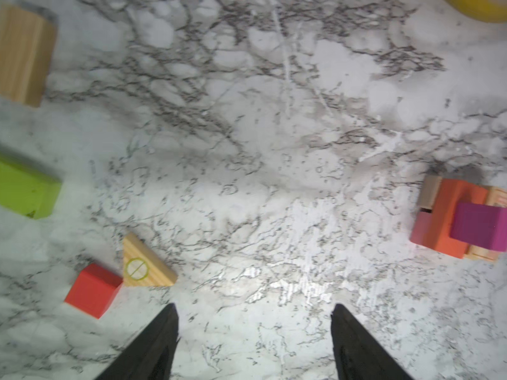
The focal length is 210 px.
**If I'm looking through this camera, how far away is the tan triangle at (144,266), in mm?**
Around 176 millimeters.

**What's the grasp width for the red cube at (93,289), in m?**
About 0.032 meters.

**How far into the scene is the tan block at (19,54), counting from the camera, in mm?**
Depth: 153 millimeters.

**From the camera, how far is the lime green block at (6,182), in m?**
About 0.159 meters from the camera.

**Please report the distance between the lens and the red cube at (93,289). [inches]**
I'd say 6.8 inches.

